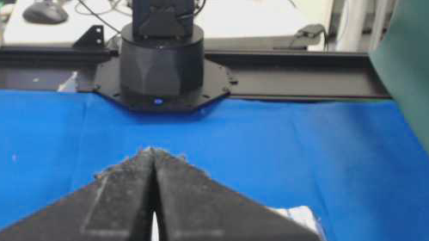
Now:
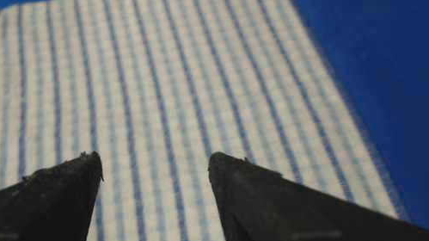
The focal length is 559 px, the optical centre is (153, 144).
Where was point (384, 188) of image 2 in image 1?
out of view
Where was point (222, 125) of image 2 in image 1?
out of view
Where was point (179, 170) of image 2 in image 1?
out of view
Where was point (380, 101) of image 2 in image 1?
out of view
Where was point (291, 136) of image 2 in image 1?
out of view
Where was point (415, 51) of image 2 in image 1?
out of view
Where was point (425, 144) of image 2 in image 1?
out of view
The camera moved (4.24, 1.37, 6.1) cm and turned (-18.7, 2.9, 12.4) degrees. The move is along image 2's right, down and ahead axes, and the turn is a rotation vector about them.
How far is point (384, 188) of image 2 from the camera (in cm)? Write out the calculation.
In image 1: out of view, so can't triangulate
Depth by eye: about 36.1 cm
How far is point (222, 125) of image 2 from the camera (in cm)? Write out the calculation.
In image 1: out of view, so can't triangulate
Depth by eye: about 40.9 cm
